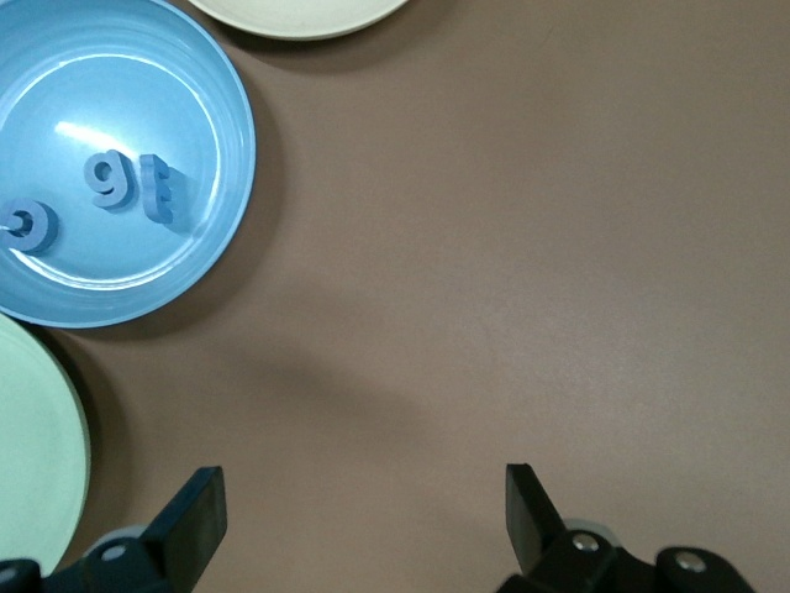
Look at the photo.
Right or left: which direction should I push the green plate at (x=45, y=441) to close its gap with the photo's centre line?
right
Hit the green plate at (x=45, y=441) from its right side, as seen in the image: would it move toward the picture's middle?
no
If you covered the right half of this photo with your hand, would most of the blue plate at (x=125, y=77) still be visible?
yes
